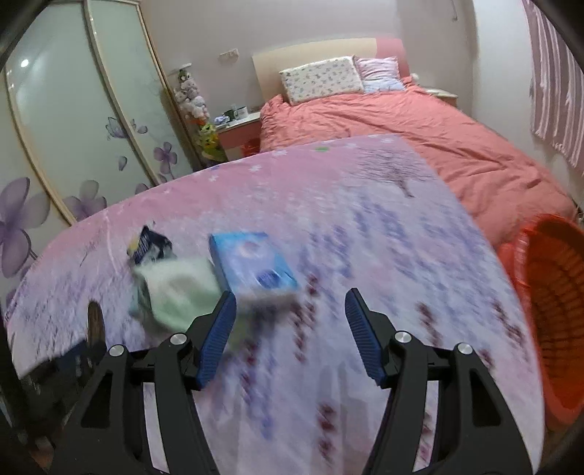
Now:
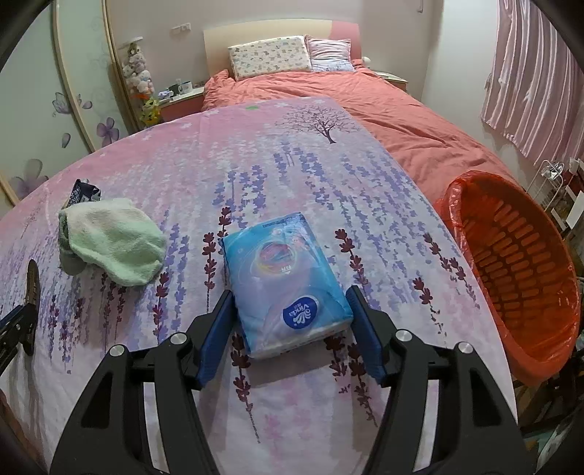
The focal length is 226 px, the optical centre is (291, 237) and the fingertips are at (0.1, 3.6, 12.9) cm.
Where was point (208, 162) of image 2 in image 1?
[287, 218]
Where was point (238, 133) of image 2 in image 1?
[314, 182]
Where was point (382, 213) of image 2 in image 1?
[460, 282]
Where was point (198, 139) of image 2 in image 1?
[271, 187]
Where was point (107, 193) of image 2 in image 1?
[179, 240]
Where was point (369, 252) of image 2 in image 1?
[447, 326]
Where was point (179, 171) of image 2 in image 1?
[257, 226]
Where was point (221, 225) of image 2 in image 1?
[309, 296]
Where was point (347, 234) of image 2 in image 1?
[427, 307]
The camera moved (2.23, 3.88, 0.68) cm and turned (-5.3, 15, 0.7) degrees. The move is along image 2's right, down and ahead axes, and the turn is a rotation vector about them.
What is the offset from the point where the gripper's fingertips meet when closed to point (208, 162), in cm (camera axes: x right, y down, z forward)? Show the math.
Match in image 1: (287, 218)
Lens distortion: too large to triangulate
Estimated depth ≈ 21.8 cm
Right of the camera ≈ -8.8 cm
Down from the camera ≈ -7.9 cm
From the fingertips = (right, down, depth) − fingertips = (-8.8, -7.9, 21.8) − (0.1, 3.6, 12.9) = (-8.9, -11.5, 8.9) cm
Between the fingers? no
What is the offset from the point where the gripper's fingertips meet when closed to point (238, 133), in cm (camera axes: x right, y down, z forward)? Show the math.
Match in image 1: (314, 182)
Lens distortion: too large to triangulate
Estimated depth ≈ 25.8 cm
Right of the camera ≈ -6.7 cm
Down from the camera ≈ -13.1 cm
From the fingertips = (right, down, depth) − fingertips = (-6.7, -13.1, 25.8) − (0.1, 3.6, 12.9) = (-6.8, -16.7, 12.9) cm
Between the fingers? no
